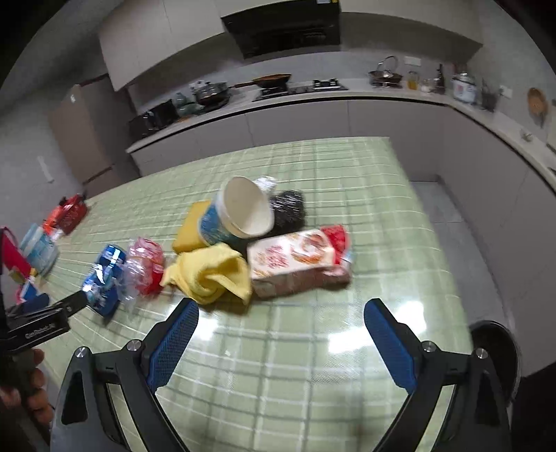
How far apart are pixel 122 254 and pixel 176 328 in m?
0.264

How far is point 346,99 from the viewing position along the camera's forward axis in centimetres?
127.1

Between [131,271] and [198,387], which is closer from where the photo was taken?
[198,387]

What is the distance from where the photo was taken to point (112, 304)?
0.233 metres

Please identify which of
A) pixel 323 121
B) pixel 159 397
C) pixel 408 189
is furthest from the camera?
pixel 323 121

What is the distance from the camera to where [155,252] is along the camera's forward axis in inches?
10.52

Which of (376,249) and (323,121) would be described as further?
(323,121)

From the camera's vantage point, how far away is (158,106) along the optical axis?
1614mm

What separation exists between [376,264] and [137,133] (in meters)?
2.390

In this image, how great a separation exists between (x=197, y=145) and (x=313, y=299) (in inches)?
70.57

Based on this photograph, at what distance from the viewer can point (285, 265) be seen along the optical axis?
20.7 centimetres

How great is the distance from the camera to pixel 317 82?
1454 millimetres

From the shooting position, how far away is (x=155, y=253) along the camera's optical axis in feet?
0.875

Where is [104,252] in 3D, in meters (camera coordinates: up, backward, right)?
(-0.035, -0.252, -0.273)

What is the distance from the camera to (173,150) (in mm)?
1701

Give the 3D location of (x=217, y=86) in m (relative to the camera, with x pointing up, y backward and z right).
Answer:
(1.243, -1.546, -0.530)

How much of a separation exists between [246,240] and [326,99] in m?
1.463

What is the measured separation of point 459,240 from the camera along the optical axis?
1102 millimetres

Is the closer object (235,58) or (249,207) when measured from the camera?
(249,207)

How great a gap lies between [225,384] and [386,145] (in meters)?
0.523

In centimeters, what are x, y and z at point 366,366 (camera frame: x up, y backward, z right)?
(-12.0, -14.5, 7.7)

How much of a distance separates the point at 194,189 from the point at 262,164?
0.513 ft

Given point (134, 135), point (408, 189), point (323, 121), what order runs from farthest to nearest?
point (134, 135) > point (323, 121) > point (408, 189)
